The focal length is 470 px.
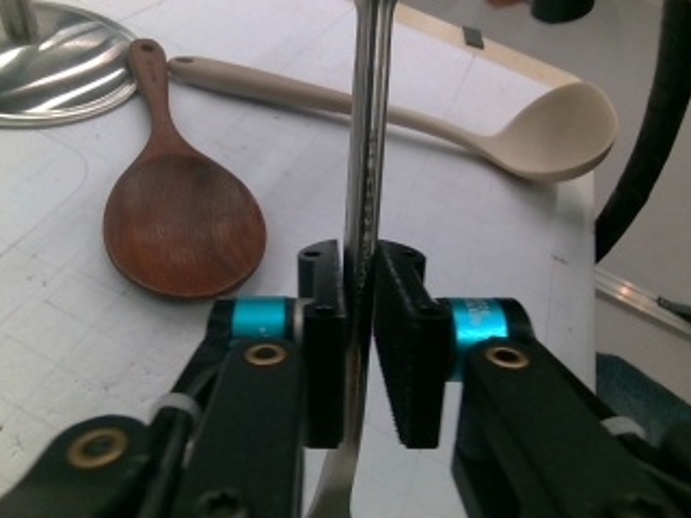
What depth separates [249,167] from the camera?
10.78 inches

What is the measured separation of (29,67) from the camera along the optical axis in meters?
0.267

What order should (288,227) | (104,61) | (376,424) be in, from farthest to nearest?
(104,61) > (288,227) > (376,424)

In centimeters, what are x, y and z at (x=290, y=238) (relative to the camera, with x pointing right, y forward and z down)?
(-3.0, 24.8, -1.1)

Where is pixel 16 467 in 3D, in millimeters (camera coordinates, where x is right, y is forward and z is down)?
(-111, 149, 71)

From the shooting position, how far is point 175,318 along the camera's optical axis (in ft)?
0.657

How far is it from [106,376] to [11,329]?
44 millimetres

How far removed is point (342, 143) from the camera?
1.028 ft

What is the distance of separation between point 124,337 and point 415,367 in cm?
15.3

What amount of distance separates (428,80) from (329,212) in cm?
20.0

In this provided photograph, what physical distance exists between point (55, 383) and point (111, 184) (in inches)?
4.37

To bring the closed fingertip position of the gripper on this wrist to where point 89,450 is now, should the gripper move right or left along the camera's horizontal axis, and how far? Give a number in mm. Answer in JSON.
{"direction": "left", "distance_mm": 31}

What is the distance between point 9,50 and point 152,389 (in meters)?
0.238

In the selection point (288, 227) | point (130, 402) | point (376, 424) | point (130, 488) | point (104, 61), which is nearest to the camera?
point (130, 488)

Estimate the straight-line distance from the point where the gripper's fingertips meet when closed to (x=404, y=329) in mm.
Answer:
35

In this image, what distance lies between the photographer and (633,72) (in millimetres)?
2273

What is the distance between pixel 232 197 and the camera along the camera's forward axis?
232 millimetres

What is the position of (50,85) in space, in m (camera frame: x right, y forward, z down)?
(-0.175, 0.265, -0.104)

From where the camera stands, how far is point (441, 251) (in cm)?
27.2

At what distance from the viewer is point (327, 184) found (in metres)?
0.283

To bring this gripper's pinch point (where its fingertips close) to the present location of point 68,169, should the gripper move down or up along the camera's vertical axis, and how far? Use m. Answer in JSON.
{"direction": "up", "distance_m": 0.055}

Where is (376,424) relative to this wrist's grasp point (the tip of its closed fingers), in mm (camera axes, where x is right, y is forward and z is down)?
(12, 82, 61)

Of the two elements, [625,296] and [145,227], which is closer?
[145,227]

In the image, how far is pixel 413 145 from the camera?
1.093ft

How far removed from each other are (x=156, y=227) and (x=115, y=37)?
0.618 feet

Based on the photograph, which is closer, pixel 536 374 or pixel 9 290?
pixel 536 374

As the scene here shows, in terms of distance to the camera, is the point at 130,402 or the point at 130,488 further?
the point at 130,402
